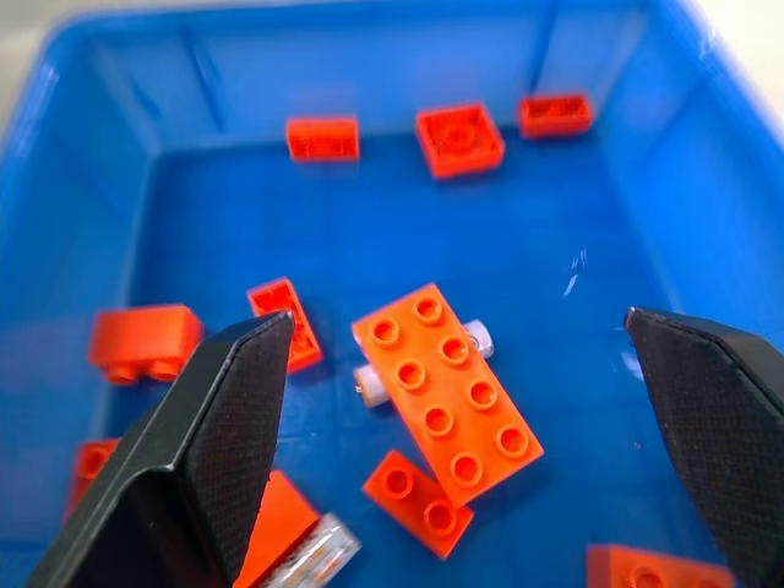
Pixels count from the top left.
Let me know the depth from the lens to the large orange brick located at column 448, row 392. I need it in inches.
Around 5.9 inches
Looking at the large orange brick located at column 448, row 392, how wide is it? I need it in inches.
Around 1.3 inches
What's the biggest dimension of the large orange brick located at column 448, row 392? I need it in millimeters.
Around 65 millimeters
